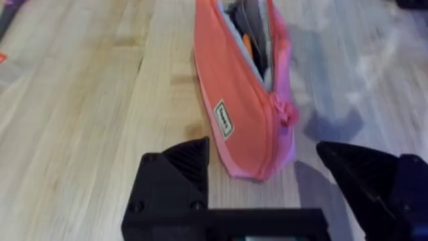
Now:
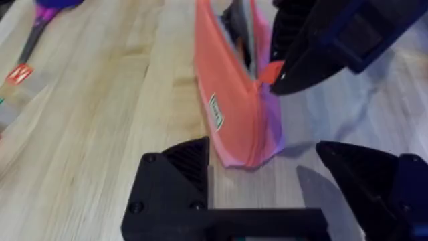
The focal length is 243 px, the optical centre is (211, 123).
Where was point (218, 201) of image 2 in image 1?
hidden
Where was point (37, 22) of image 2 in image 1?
[10, 1]
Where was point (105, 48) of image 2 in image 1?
[93, 36]
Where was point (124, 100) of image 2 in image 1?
[114, 95]
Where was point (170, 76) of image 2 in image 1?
[167, 72]
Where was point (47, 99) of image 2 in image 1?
[24, 91]
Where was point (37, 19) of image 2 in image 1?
out of view
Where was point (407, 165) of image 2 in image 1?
on the gripper
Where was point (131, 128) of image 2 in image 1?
[123, 128]
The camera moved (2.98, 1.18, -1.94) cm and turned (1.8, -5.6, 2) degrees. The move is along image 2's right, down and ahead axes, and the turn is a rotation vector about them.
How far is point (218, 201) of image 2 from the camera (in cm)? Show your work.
In image 1: hidden, so can't triangulate
Depth ≈ 26.8 cm
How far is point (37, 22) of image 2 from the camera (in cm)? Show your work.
In image 1: (10, 1)
Lens distortion: small
With the camera's turn undone = (10, 1) rotated by (-1.8, 5.6, -2) degrees = (46, 25)
Shift in x = 46 - 37 = 9 px, too small to triangulate
Depth ≈ 43.3 cm
